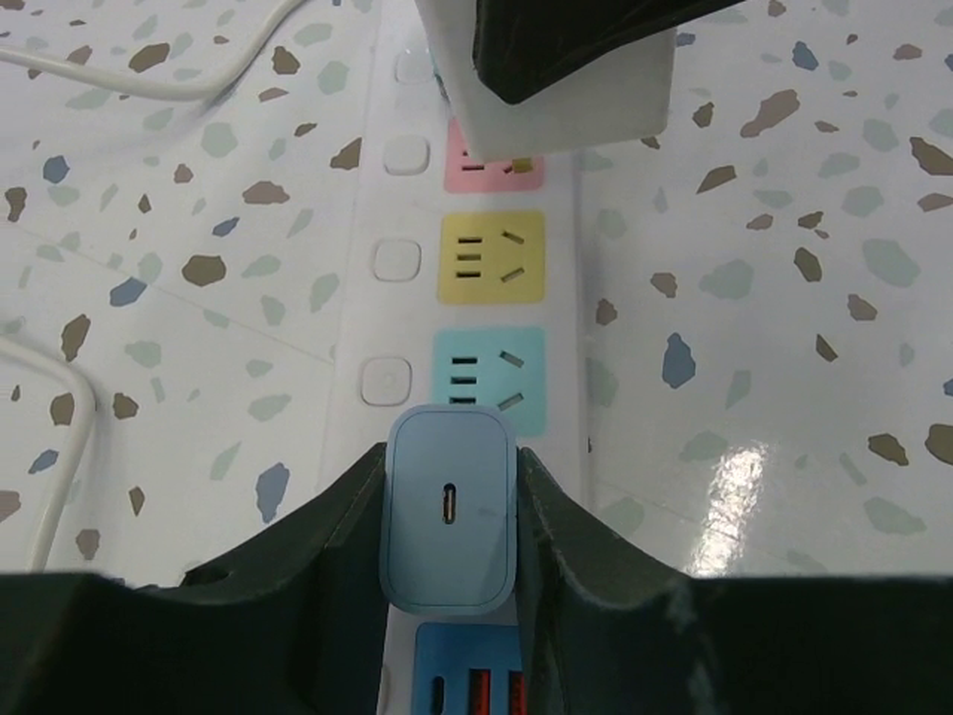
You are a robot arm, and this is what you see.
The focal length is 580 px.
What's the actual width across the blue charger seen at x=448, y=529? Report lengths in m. 0.027 meters
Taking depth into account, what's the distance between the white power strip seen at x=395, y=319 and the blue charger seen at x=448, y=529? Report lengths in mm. 83 millimeters
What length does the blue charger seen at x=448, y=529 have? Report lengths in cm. 4.2 centimeters
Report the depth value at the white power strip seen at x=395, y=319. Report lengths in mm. 182 millimeters
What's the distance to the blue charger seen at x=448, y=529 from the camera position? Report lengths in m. 0.117 meters
